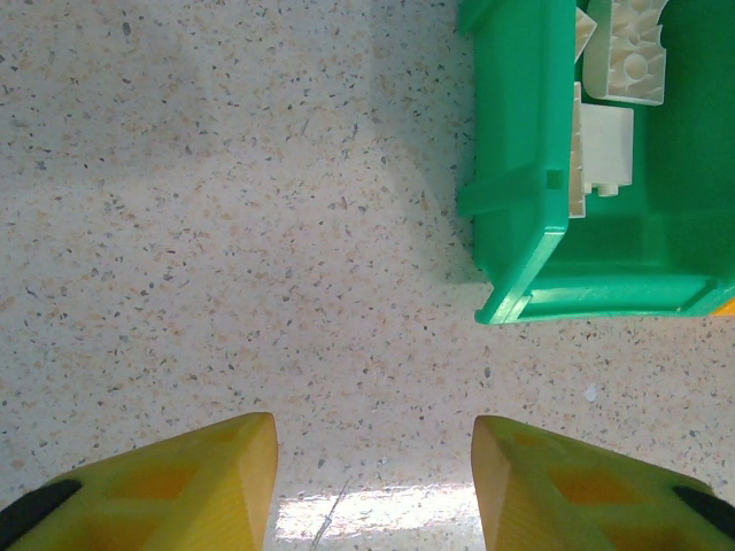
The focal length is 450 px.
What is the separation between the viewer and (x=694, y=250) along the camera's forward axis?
0.213 meters

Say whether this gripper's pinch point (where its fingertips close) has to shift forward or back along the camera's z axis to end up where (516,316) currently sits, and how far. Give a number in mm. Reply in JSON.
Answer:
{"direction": "forward", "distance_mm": 101}

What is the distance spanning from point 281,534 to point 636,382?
20.6cm

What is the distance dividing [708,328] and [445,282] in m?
0.165

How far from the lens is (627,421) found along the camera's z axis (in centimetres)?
24.8

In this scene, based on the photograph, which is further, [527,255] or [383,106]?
[383,106]

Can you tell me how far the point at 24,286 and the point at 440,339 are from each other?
188 mm

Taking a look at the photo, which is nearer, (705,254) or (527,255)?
(527,255)

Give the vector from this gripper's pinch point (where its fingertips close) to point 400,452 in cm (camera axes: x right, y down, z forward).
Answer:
(1.5, 5.5, 13.0)

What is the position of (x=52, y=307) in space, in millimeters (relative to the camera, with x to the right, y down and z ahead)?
(-136, 14, 190)

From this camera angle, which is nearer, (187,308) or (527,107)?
(527,107)

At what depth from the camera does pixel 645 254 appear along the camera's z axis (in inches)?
9.35

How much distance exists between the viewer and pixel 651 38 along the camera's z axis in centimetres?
21.6

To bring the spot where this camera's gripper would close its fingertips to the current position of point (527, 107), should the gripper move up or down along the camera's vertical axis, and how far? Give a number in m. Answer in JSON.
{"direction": "up", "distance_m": 0.096}

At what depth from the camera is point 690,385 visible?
256 millimetres

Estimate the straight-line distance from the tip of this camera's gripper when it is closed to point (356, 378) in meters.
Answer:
0.125

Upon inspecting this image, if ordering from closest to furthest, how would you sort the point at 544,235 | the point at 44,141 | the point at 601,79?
the point at 544,235
the point at 44,141
the point at 601,79

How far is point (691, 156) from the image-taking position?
21.4cm

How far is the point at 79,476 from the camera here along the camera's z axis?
0.064m

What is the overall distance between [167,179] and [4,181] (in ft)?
0.212

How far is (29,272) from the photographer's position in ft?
0.617

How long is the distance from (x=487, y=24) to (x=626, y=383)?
0.202m

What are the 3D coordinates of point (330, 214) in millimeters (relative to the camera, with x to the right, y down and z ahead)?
(-18, -29, 212)

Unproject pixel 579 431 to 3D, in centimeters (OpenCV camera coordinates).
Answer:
(11.6, 8.5, 24.2)

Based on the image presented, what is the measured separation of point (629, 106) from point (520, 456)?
0.748 ft

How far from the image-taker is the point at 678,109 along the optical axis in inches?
8.68

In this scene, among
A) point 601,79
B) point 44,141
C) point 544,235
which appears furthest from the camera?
point 601,79
